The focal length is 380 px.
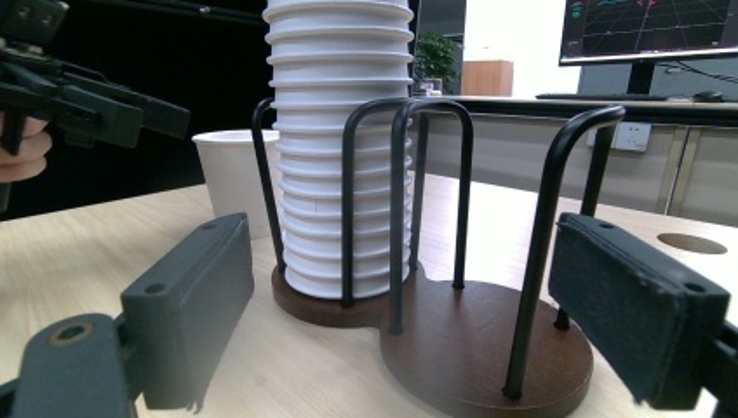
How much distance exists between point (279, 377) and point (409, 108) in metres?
0.15

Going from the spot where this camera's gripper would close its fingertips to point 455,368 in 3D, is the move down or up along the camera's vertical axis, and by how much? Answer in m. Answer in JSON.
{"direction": "down", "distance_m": 0.068}

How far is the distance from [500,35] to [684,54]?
323.2 cm

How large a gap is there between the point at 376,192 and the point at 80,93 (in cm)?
17.3

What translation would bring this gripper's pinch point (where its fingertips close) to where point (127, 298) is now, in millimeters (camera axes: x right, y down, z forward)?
(-48, 8, -51)

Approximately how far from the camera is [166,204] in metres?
0.47

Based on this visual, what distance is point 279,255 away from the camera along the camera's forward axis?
0.27 m

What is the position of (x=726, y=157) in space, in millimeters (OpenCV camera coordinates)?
(1059, -151, 1112)

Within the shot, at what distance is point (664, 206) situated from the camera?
1242 millimetres

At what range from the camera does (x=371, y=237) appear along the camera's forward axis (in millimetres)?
223

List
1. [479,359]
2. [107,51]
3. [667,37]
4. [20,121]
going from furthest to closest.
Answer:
1. [667,37]
2. [107,51]
3. [20,121]
4. [479,359]

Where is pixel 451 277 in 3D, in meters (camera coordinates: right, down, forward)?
(0.062, 0.052, 0.283)

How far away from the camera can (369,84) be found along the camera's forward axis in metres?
0.20

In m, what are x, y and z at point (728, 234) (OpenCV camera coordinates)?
(0.354, 0.025, 0.370)

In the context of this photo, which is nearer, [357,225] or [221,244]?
[221,244]

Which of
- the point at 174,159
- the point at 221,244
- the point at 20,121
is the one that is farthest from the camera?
the point at 174,159

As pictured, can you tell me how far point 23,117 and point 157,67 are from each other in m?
1.06

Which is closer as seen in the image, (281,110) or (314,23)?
(314,23)

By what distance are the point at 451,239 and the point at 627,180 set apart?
1.25m

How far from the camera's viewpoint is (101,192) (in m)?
1.07

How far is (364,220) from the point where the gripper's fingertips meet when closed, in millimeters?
107

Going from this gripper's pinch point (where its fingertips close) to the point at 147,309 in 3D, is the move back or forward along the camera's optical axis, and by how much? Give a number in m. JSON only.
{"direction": "back", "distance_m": 0.050}

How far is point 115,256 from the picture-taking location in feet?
1.06

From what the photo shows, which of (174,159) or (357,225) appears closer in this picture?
(357,225)

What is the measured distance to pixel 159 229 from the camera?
386 mm

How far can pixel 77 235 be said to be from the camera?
0.37 meters
